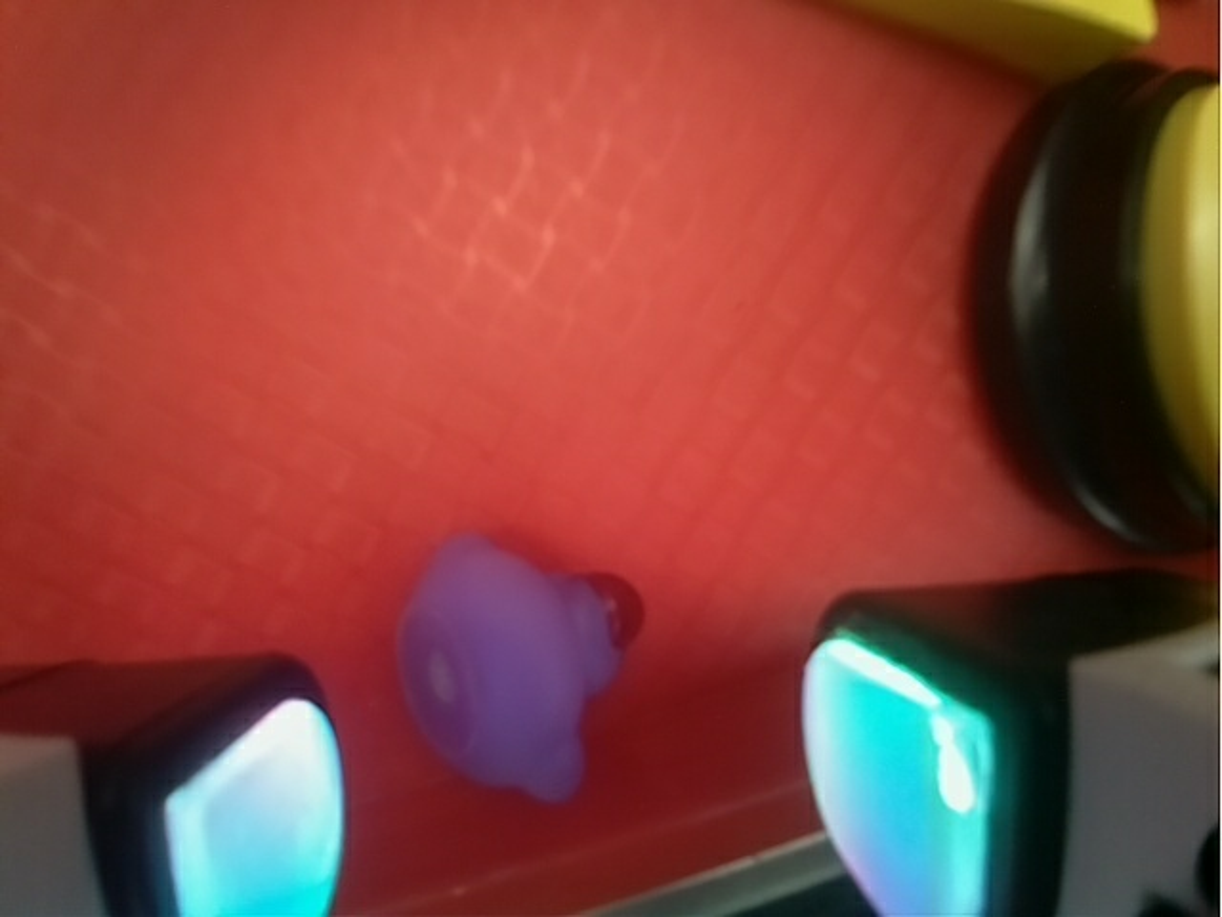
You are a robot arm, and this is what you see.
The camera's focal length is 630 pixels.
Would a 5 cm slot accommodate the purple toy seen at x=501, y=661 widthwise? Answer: yes
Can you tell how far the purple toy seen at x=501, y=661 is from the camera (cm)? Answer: Depth: 7 cm.
